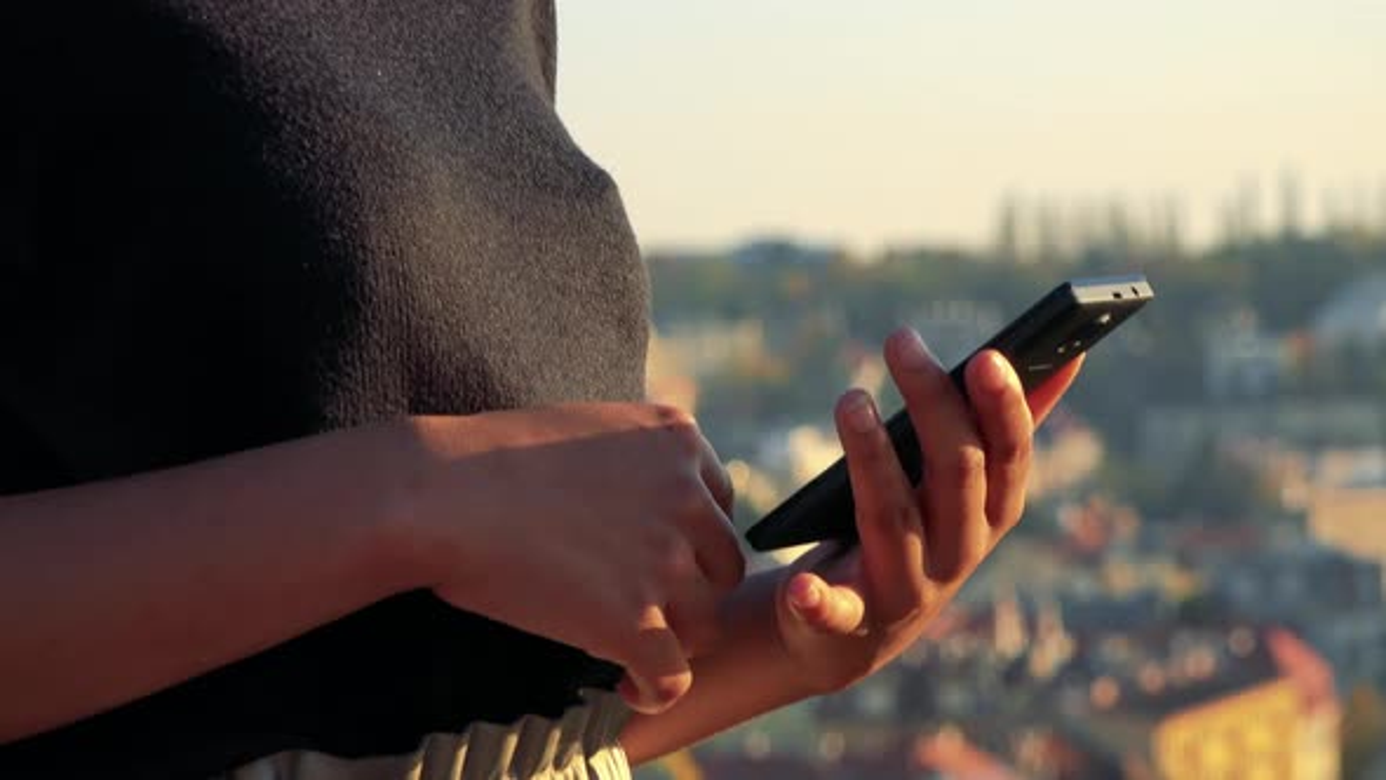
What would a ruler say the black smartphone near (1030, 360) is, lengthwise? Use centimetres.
It comes to about 13.8 centimetres.
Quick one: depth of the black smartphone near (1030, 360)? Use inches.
The depth is 57.5 inches.
